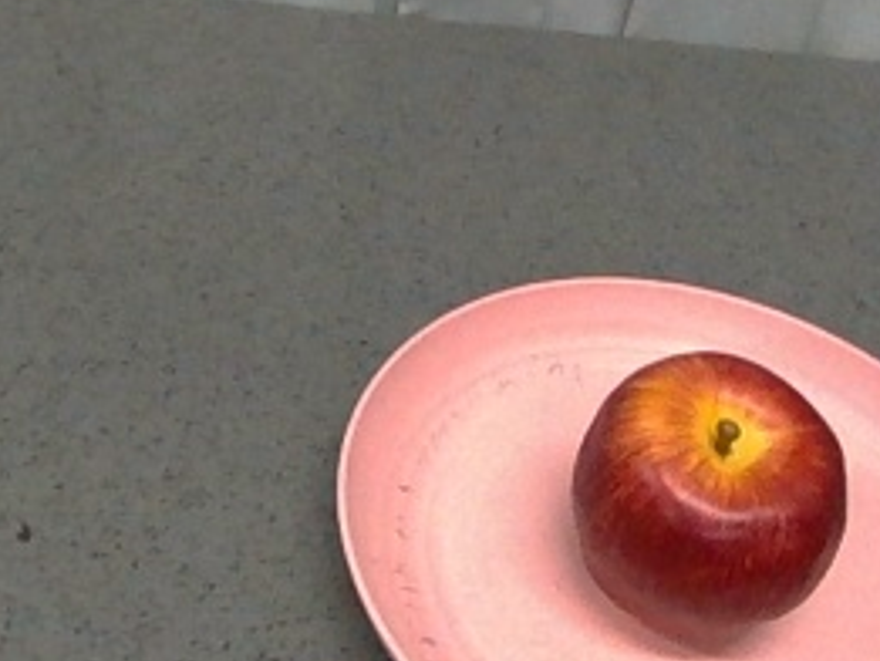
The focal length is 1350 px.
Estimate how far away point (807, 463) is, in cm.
38.5
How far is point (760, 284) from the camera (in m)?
0.574
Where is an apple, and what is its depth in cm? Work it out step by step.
Position in the image: (709, 477)
Edge pixels: (585, 436), (832, 559)
Size in the image = √((832 − 585)² + (559 − 436)²) = 276 px
Real size ≈ 7.5 cm
Distance = focal length × real size ÷ size in the image = 1350 × 7.5 ÷ 276 = 36.7 cm
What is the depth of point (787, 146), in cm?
66.5
